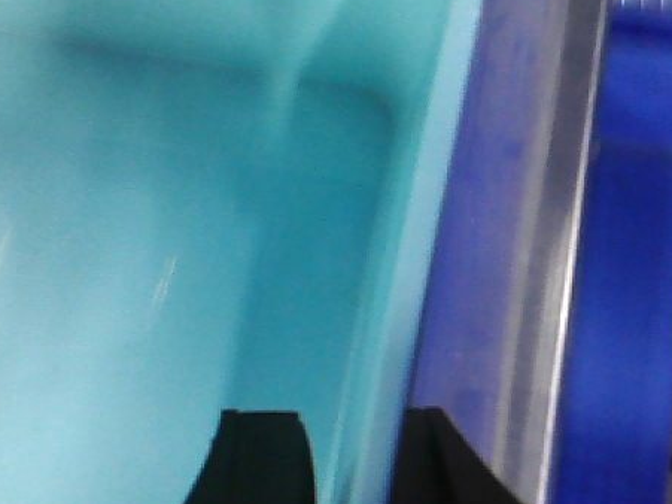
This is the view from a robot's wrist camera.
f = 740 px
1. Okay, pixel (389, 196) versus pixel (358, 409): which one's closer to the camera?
pixel (358, 409)
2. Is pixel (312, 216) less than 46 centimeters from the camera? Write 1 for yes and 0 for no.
1
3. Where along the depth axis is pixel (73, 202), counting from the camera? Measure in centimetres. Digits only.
20.3
